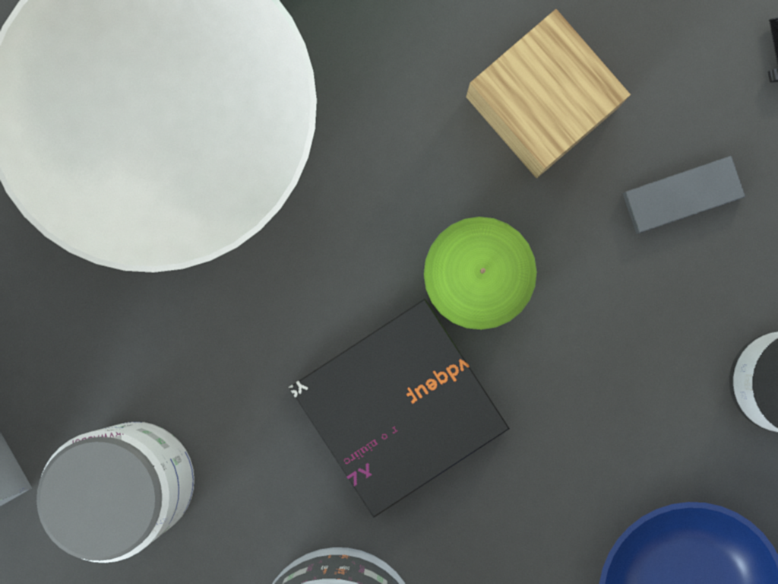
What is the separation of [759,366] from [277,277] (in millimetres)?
271

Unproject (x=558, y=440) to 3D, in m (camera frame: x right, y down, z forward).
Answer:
(0.094, 0.082, 1.123)

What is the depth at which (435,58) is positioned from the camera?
1.129m

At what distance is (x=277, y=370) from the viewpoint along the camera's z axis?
1.124 m

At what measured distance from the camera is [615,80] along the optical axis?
1.068m

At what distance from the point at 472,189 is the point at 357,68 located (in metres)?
0.094

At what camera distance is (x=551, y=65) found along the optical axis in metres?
1.068

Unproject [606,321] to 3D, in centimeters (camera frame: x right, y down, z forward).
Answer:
(12.1, 1.6, 112.4)

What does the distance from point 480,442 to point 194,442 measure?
16.0 cm

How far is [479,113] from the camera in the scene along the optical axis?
1.128 metres

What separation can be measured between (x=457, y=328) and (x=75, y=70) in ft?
0.837

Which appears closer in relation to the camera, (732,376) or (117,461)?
(117,461)

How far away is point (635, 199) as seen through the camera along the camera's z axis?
3.650 ft

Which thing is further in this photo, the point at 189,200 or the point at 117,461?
the point at 189,200

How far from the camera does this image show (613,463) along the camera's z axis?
1122mm

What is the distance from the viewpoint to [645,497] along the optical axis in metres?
1.122

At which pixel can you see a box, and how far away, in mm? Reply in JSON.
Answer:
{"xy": [399, 407], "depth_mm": 1096}
